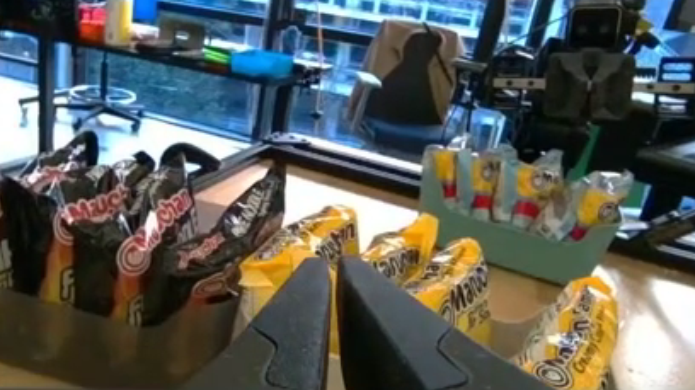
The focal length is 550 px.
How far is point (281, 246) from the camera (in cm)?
30.8
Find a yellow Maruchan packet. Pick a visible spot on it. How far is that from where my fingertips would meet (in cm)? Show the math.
Where the fingertips would meet: at (328, 278), depth: about 11.0 cm
Yellow Maruchan packet: at (566, 355), depth: about 25.6 cm
Forward = object depth - fingertip depth = 25.6 - 11.0 = 14.6 cm
Right of the fingertips: about 12.5 cm
Down from the fingertips: about 6.2 cm
Distance = sqrt(forward^2 + right^2 + down^2) = sqrt(14.6^2 + 12.5^2 + 6.2^2) = 20.2 cm
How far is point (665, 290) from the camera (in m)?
0.599
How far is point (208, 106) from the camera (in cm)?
390.3
